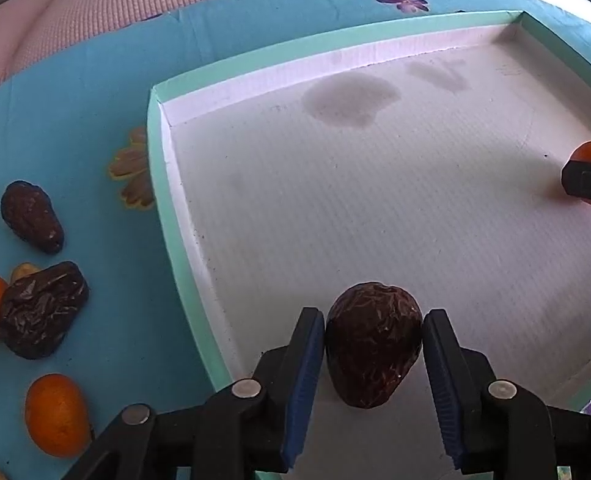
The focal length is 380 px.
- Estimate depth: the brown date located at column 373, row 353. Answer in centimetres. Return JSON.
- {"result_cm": 11.2}
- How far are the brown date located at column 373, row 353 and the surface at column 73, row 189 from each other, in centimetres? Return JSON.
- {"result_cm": 20.0}
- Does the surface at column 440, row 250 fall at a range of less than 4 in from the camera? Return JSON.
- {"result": false}
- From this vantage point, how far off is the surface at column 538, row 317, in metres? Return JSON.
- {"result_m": 0.141}
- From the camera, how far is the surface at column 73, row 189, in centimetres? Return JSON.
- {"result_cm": 20.5}
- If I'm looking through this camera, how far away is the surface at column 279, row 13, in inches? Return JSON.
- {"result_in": 11.1}
